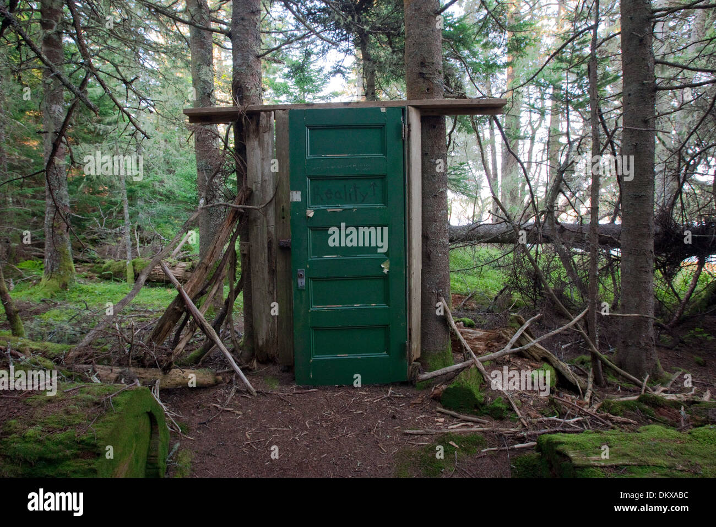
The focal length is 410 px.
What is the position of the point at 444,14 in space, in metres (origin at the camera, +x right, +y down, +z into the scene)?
(1.91, -5.54, 9.05)

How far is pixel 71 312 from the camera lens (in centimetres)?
784

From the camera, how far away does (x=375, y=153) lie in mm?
4699

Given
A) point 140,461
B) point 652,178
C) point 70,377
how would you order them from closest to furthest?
point 140,461 < point 70,377 < point 652,178

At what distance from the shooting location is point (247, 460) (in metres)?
3.58

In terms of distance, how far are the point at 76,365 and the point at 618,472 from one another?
4.88m

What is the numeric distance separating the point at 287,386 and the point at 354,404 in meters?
0.86

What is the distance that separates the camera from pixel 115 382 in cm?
416

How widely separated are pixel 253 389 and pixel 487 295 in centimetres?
679

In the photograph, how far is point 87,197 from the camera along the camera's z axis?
536 inches

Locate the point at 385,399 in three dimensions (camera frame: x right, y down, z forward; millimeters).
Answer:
(303, 1516, 4531)

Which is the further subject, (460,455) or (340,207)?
(340,207)

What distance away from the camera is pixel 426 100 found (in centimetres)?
464

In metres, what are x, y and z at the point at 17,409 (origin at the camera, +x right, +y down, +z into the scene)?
(-2.48, 1.06, 2.96)

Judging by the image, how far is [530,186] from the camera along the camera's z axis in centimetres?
494

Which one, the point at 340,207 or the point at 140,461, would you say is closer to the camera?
the point at 140,461

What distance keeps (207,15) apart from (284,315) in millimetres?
7322

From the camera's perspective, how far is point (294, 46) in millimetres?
10578

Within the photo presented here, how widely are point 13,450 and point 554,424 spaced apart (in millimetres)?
4337

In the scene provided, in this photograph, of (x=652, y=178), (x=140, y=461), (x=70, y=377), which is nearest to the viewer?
(x=140, y=461)

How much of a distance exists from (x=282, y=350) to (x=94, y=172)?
10.1 meters

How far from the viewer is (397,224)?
470 centimetres

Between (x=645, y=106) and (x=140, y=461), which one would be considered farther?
(x=645, y=106)
